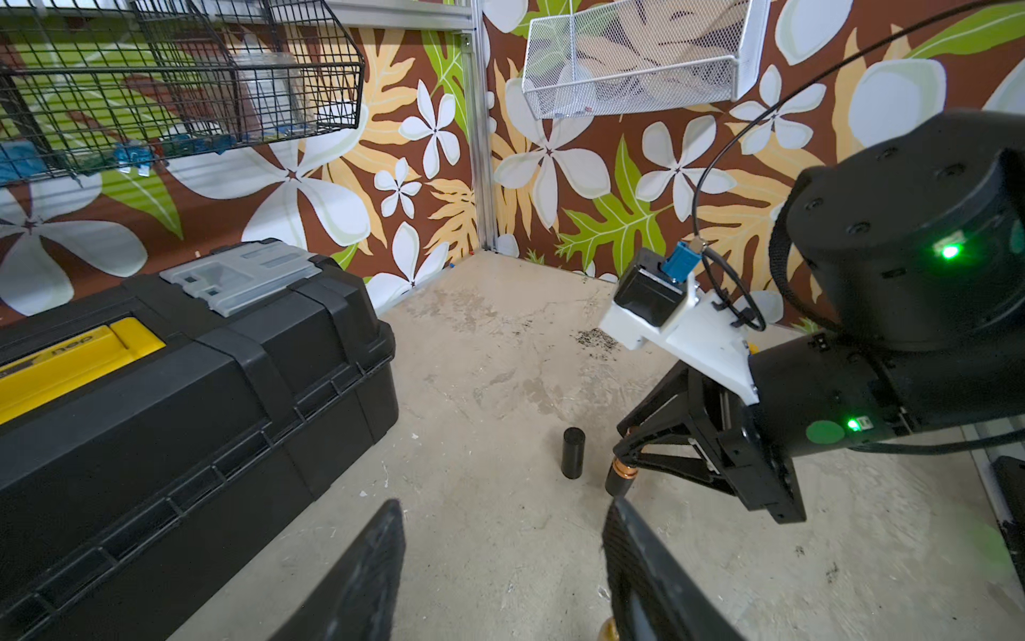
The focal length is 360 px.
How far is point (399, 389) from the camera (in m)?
0.457
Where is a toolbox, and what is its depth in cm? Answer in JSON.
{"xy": [197, 392], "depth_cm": 23.2}
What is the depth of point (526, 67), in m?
0.494
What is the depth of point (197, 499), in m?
0.236
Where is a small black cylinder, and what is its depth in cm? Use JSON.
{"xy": [574, 437], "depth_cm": 32.8}
